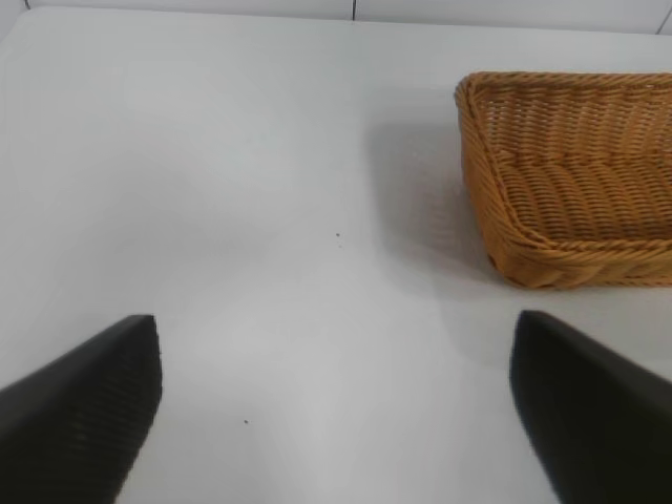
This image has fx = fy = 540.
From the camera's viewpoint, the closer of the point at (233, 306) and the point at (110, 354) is the point at (110, 354).
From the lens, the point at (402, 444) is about 0.35 m away.
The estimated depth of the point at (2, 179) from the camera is 0.47 m.
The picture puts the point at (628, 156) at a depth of 0.52 m.
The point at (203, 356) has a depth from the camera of 0.38 m.
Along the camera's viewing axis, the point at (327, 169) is 0.51 m out.
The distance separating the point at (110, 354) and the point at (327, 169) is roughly 0.42 m.
